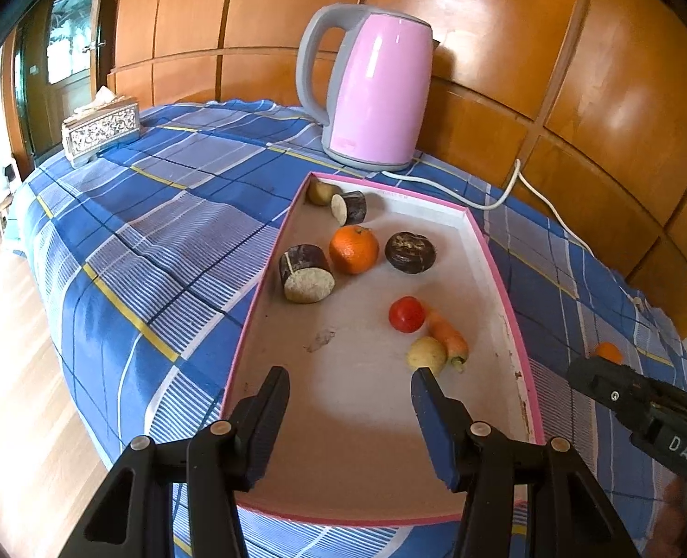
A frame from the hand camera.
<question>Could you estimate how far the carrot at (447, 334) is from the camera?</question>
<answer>Roughly 183mm from the viewpoint.</answer>
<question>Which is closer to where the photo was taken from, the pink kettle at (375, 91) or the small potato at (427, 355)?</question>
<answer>The small potato is closer.</answer>
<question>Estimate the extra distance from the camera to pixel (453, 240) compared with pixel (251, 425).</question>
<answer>I'd say 223mm.</answer>
